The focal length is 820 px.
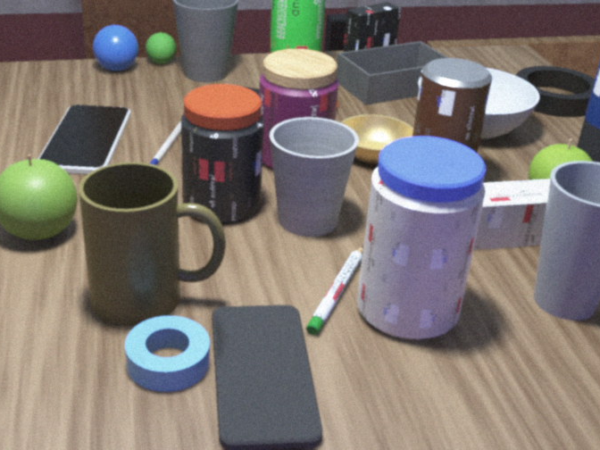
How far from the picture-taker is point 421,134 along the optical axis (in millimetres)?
808

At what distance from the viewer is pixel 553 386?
609 mm

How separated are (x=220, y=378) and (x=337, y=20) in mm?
1810

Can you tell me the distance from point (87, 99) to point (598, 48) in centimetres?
187.2

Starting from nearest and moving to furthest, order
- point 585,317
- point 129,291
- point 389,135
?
point 129,291, point 585,317, point 389,135

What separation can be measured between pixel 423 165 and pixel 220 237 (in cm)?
16.1

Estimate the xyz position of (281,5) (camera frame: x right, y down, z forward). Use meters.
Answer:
(-0.022, -0.264, 0.994)

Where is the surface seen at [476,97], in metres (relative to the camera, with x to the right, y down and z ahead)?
(0.164, -0.118, 0.775)

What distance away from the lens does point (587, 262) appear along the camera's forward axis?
638mm

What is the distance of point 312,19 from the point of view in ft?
3.287

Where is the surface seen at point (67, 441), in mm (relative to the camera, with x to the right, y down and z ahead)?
(-152, 142, 534)

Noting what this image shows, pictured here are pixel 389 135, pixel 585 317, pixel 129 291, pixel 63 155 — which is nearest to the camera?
pixel 129 291

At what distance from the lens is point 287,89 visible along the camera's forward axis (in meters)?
0.800

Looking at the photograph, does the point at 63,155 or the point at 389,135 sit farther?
the point at 389,135

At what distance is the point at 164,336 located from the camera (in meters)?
0.610

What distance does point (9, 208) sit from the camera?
0.684 meters

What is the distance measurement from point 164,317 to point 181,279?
4.2cm

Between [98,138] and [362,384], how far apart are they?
0.434 meters

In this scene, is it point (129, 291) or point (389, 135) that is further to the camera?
point (389, 135)

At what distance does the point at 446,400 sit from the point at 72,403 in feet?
0.860

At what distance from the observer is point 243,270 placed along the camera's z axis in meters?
0.705

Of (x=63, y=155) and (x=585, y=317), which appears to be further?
(x=63, y=155)

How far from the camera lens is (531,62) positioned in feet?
3.784
